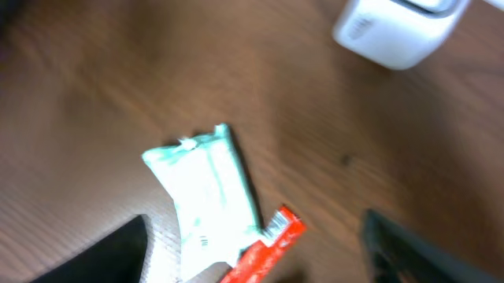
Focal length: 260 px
(1) If the package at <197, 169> slid a bit rightward in the camera's view, would the room between it and the gripper become smaller or larger?
A: larger
B: smaller
Solution: B
(2) When the red snack packet at <286, 228> is spotted before the package during a straight side-to-side glance across the photo, toward which side, right or left, is the glance moving?
A: left
B: right
Solution: A
(3) In top-left-origin pixel coordinates, would checking whether the y of the package is below the y of the red snack packet at <286, 228> numerically return true?
A: no
B: yes
Solution: B
